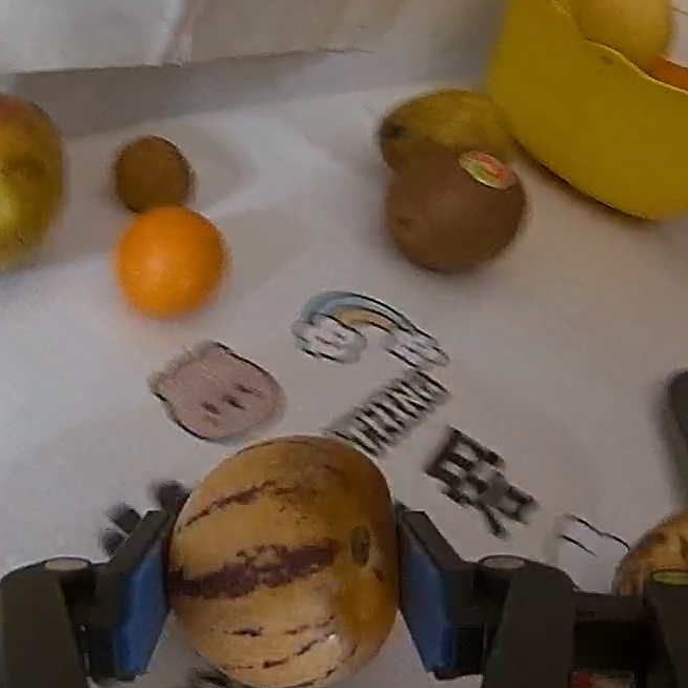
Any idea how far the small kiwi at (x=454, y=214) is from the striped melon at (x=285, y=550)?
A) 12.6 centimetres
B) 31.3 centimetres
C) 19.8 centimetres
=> C
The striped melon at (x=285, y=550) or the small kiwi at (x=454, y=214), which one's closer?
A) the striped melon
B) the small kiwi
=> A
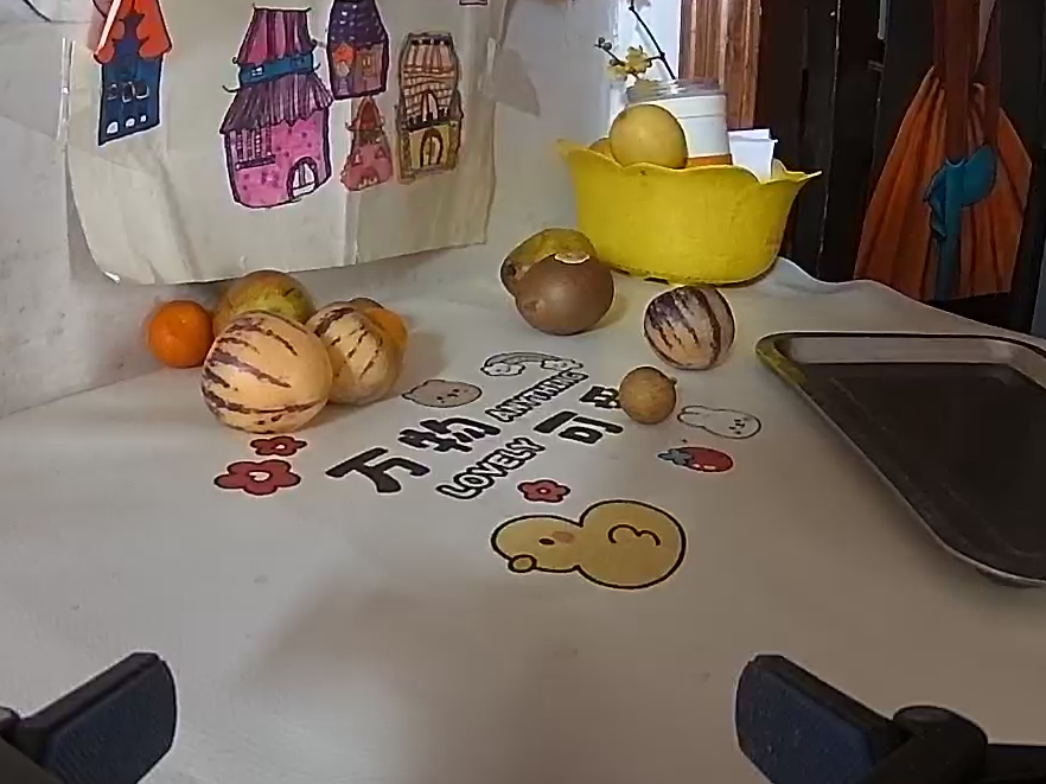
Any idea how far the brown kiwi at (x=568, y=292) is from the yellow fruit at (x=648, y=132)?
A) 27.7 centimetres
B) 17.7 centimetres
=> B
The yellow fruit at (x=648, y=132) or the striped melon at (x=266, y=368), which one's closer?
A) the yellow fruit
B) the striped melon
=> B
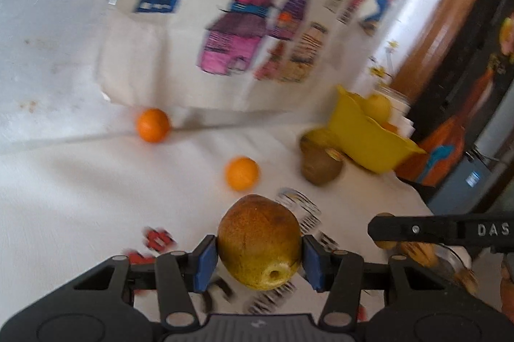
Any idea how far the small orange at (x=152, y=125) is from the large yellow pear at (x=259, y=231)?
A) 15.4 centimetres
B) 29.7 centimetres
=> A
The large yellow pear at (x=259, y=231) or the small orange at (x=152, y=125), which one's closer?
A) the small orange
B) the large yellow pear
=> B
